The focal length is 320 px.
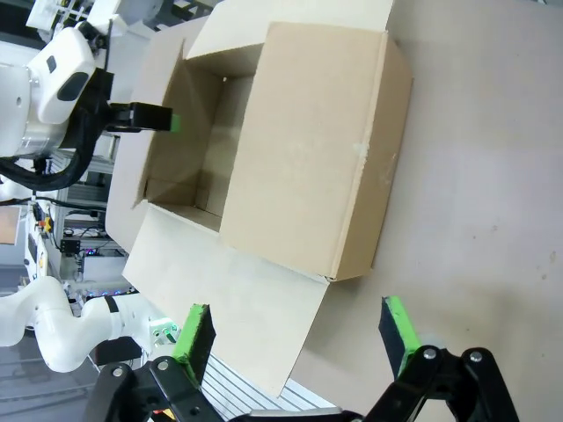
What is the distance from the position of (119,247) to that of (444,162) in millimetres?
2182

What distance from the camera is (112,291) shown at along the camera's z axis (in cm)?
211.6

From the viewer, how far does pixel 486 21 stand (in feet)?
0.922

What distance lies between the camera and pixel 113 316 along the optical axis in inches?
25.91

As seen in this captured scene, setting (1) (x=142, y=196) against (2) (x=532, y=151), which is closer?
(2) (x=532, y=151)

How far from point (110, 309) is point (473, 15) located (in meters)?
0.886

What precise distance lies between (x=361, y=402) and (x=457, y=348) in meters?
0.148

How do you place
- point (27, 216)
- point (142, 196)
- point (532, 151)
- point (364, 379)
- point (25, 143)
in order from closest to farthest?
point (25, 143) < point (532, 151) < point (364, 379) < point (142, 196) < point (27, 216)

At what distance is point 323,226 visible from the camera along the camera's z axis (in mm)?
276

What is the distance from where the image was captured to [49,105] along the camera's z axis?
208mm

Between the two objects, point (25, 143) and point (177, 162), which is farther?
point (177, 162)

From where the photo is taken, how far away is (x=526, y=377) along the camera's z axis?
9.60 inches

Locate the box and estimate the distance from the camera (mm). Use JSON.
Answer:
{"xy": [309, 149], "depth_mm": 278}

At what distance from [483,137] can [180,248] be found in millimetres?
400

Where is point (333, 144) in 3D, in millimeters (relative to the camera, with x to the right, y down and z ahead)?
(45, -64, 271)

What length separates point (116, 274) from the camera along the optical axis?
216.1 cm

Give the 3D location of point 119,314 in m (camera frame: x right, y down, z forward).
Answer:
(-0.393, 0.233, 0.676)

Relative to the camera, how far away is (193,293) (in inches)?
15.08
